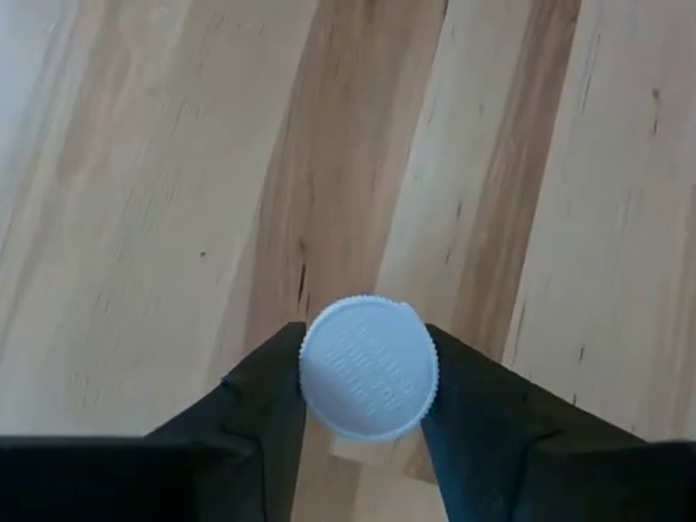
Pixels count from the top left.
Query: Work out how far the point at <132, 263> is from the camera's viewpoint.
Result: 14.8cm
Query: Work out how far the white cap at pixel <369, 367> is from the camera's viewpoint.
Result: 8.7cm
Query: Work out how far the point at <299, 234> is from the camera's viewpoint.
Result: 15.1cm
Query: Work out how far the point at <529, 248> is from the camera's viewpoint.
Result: 15.2cm
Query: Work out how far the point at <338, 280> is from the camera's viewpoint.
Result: 14.9cm
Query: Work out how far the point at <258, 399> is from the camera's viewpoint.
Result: 6.8cm
